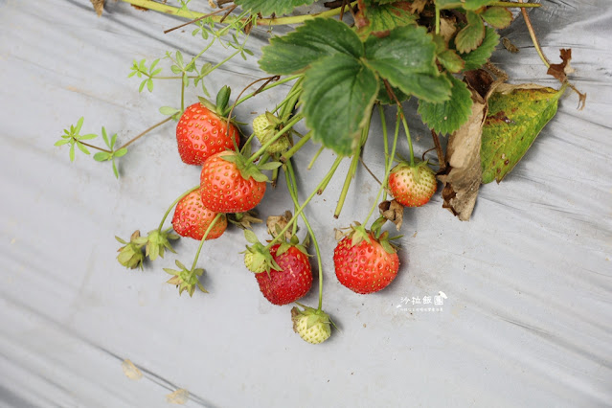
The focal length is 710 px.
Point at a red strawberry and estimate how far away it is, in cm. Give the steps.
Pixel: (231, 183)
Endpoints: (202, 170), (262, 197)
Apparent span = √((262 − 202)² + (197 − 170)²) = 66 px
True span ≈ 3.2 cm
Distance from the camera = focal length × true span ÷ apparent span = 710 × 3.2 ÷ 66 = 34.4 cm
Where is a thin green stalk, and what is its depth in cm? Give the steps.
Pixel: (306, 223)
Endpoints: (287, 162), (320, 309)
Apparent span = √((320 − 287)² + (309 − 162)²) = 151 px
True span ≈ 7.8 cm
Distance from the camera = focal length × true span ÷ apparent span = 710 × 7.8 ÷ 151 = 36.7 cm
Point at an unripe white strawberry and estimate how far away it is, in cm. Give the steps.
Pixel: (311, 325)
Endpoints: (291, 310), (328, 336)
Apparent span = √((328 − 291)² + (336 − 310)²) = 45 px
True span ≈ 2.4 cm
Distance from the camera = focal length × true span ÷ apparent span = 710 × 2.4 ÷ 45 = 37.9 cm
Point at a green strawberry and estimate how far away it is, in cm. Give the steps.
Pixel: (412, 184)
Endpoints: (389, 181), (437, 186)
Apparent span = √((437 − 389)² + (186 − 181)²) = 48 px
True span ≈ 2.3 cm
Distance from the camera = focal length × true span ÷ apparent span = 710 × 2.3 ÷ 48 = 34.0 cm
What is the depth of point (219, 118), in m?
0.36
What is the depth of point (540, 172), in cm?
35.7
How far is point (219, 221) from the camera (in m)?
0.38
